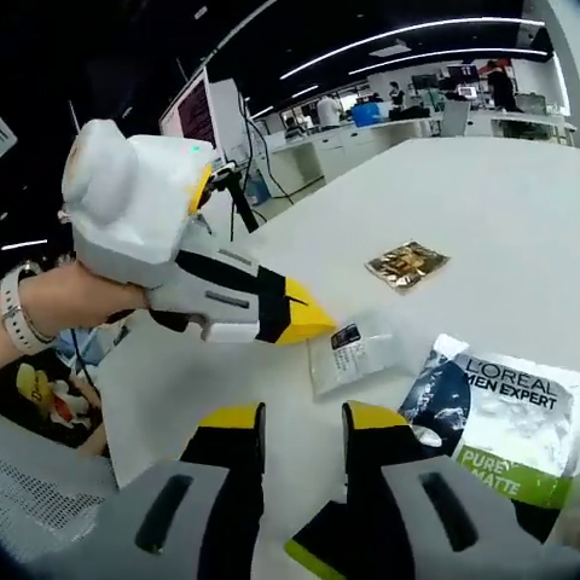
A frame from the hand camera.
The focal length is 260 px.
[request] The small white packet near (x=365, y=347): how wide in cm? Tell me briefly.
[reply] Looks like 6.5 cm.
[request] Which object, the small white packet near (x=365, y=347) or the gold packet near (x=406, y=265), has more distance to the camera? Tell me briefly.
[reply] Probably the gold packet.
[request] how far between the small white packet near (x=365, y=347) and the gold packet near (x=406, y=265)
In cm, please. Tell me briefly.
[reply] Looks like 10.0 cm.
